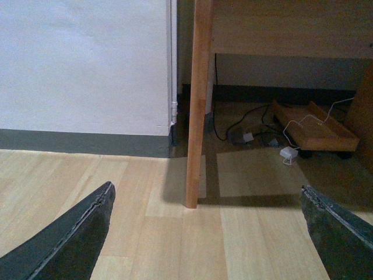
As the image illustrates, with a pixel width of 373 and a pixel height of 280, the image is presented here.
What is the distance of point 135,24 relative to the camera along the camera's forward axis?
0.751 metres

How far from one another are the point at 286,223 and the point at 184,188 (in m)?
0.358

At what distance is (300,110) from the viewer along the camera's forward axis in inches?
51.14

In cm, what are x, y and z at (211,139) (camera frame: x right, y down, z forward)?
(12.5, -2.1, 116.7)

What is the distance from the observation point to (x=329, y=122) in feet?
3.711

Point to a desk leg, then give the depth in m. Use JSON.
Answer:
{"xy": [196, 116], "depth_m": 0.594}

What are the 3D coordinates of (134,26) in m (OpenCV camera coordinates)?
(-0.169, -0.380, 0.753)

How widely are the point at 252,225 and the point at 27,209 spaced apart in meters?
0.725

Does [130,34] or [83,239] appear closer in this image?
[83,239]

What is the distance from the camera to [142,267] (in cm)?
59.7

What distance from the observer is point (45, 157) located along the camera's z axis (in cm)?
101.5

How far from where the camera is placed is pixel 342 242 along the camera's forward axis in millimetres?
77

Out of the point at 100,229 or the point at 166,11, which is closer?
the point at 100,229

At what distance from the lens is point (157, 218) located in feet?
2.412

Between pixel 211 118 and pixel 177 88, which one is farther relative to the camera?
pixel 211 118

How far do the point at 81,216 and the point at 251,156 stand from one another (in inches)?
40.28

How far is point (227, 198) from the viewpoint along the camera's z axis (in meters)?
0.814

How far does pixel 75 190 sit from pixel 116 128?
274 mm
